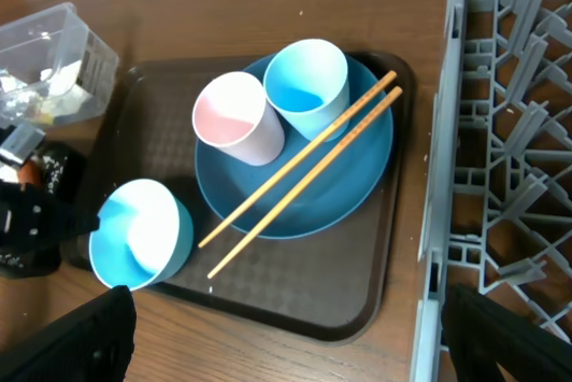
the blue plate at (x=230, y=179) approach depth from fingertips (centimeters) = 28.2
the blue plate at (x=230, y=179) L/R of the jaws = left
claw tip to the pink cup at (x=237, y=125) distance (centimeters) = 30.0
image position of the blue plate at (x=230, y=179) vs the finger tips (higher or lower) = higher
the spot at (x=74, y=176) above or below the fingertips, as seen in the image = above
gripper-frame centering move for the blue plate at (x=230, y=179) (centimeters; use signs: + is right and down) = (-5.7, 8.1)
